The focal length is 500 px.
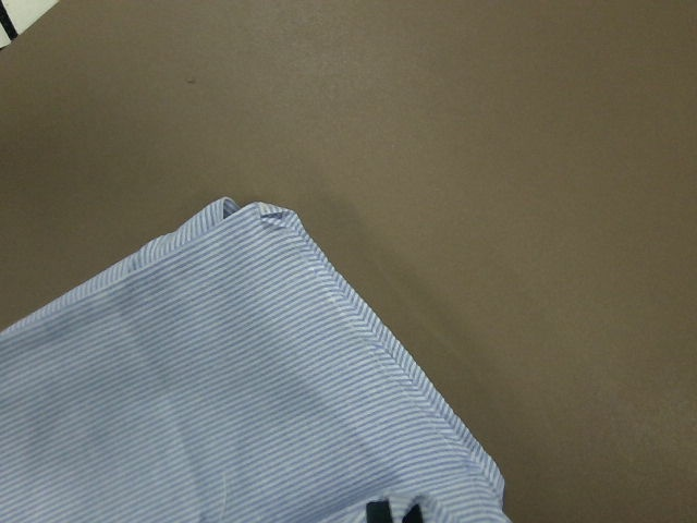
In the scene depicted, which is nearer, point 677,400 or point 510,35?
point 677,400

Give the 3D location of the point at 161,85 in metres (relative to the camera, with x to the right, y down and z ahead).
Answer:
(-0.092, -0.086, 0.247)

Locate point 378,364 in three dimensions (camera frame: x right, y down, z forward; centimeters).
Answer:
(1.2, 4.6, 21.9)

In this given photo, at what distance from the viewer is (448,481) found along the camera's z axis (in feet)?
0.688

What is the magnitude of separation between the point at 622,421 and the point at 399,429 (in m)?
0.096

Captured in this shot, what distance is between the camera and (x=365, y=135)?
0.238m

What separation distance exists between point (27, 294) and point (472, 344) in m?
0.212

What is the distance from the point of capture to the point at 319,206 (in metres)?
0.237

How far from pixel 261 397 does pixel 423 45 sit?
18.1 cm

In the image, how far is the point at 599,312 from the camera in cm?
22.2

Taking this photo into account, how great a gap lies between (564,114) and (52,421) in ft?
0.895

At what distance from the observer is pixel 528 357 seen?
22.2cm

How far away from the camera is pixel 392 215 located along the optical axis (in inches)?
9.20

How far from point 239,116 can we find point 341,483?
0.176 m

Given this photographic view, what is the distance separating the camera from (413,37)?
24.1cm

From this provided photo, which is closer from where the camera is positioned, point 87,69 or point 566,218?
point 566,218

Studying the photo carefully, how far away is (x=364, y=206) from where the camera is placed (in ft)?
0.771

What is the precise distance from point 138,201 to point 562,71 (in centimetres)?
20.9

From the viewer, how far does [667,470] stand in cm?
21.3

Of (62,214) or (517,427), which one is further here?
(62,214)

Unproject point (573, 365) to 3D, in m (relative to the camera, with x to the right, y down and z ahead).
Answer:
(0.098, 0.046, 0.221)
